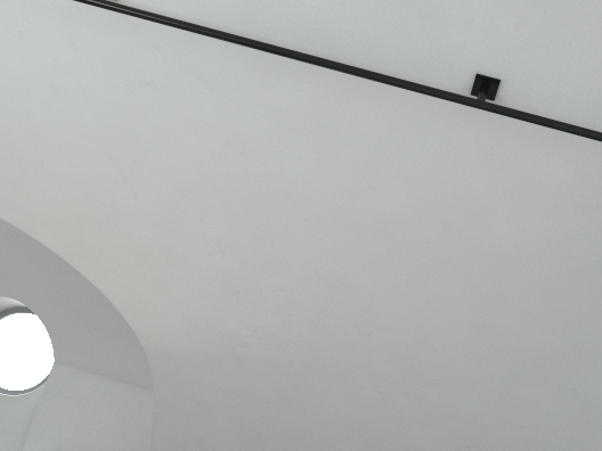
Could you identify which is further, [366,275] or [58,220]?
[58,220]

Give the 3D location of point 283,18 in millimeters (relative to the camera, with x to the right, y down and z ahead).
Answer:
(-83, -975, 4772)

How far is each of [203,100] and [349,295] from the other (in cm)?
143

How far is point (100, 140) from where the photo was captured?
18.3ft

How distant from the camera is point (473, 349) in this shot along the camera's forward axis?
578cm

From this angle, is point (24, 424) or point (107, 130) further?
point (24, 424)

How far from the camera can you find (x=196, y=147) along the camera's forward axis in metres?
5.41

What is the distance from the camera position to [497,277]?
5.40 meters

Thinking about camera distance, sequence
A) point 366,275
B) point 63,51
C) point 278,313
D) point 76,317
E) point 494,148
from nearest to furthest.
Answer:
1. point 494,148
2. point 63,51
3. point 366,275
4. point 278,313
5. point 76,317

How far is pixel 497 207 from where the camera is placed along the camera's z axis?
5110 millimetres

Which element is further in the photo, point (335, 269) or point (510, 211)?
point (335, 269)

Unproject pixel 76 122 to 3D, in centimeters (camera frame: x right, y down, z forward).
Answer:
(-122, -56, 553)

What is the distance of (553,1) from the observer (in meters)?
4.35

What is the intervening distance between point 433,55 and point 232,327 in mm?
2347

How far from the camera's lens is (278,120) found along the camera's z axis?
515 cm

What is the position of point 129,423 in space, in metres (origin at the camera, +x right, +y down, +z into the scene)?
(-1.49, 1.72, 8.82)

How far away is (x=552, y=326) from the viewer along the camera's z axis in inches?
217

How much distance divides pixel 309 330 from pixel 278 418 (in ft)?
2.97

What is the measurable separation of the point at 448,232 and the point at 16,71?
96.6 inches

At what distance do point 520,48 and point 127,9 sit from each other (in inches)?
72.5

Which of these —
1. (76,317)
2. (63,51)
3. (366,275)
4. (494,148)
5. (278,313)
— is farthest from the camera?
(76,317)

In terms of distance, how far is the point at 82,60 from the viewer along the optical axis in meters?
5.25

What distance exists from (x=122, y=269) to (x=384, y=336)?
1.64 meters
